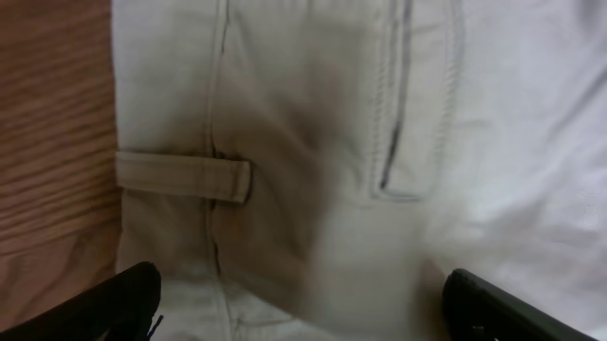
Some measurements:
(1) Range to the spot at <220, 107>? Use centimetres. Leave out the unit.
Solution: 11.2
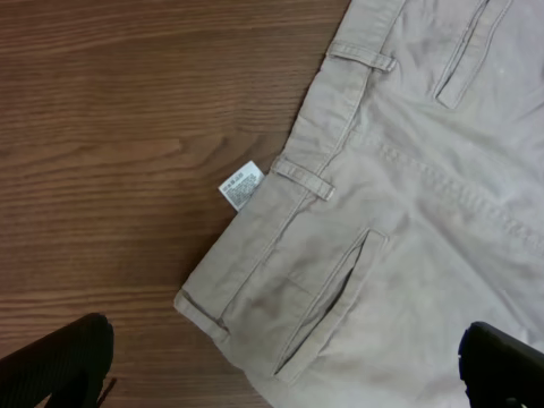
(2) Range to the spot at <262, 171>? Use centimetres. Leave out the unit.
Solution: 31.1
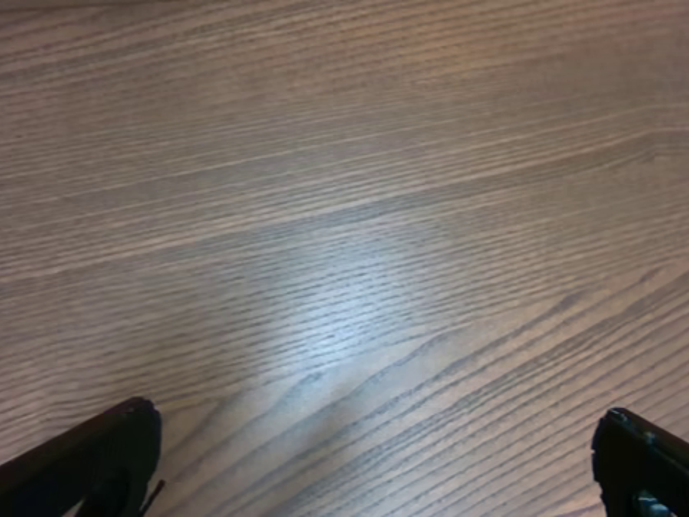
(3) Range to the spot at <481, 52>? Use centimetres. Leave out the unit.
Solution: 34.3
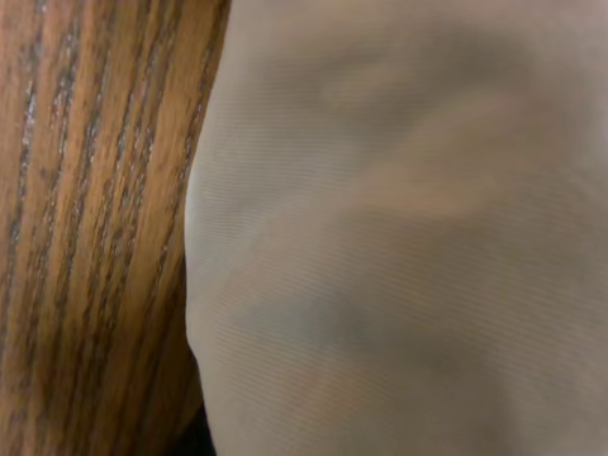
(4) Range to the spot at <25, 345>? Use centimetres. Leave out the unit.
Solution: 6.9
